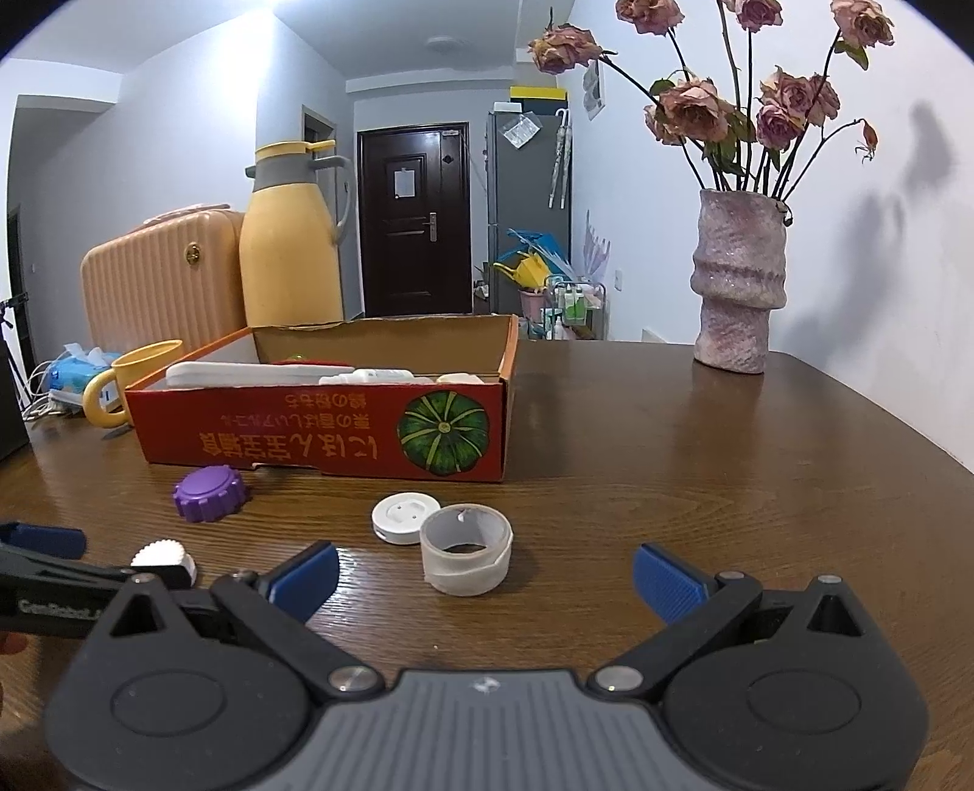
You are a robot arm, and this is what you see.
For the grey tape roll at (451, 572), is its width over 1 in? Answer yes or no. yes
what is distance of the cardboard box at (420, 432) to the camera
Report lengths in inches. 11
In this image, which is closer: the grey tape roll at (451, 572) or the vase at (738, 259)? grey tape roll
